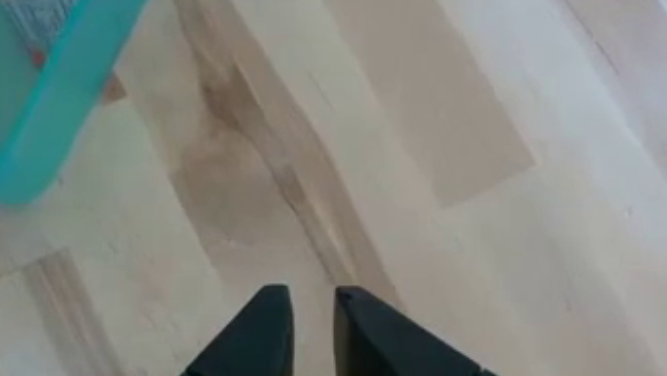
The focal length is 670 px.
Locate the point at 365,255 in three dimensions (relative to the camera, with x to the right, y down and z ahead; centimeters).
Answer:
(1.1, 2.5, 25.3)

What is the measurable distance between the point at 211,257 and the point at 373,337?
0.16 metres

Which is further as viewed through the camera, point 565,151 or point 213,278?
point 565,151

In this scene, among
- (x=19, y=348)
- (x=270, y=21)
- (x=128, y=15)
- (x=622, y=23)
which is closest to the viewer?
(x=19, y=348)

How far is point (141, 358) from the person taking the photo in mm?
230

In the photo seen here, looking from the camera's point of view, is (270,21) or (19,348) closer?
(19,348)

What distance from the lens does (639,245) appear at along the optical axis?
0.891 ft

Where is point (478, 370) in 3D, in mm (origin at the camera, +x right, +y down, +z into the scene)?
(17, 21, 79)

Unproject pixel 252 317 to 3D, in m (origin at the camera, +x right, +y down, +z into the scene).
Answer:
(-0.012, 0.018, 0.093)

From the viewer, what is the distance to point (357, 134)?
265mm

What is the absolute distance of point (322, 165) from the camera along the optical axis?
260 mm

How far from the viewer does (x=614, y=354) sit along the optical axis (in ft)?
0.85

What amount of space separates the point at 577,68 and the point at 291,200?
0.13 meters

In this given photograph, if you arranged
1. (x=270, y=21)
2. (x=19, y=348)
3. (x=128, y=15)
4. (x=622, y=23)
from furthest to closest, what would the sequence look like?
(x=622, y=23), (x=270, y=21), (x=128, y=15), (x=19, y=348)

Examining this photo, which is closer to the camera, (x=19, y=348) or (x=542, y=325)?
(x=19, y=348)

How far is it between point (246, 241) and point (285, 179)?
2.8 cm

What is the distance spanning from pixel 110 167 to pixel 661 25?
23.5 cm

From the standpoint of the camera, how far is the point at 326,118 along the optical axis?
0.27 m

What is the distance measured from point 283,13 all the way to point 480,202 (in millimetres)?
109

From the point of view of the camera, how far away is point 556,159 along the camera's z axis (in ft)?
0.90

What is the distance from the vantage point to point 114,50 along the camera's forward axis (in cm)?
24.8

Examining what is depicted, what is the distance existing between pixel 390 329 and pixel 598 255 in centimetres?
20.0

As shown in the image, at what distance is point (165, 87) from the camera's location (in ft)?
0.85
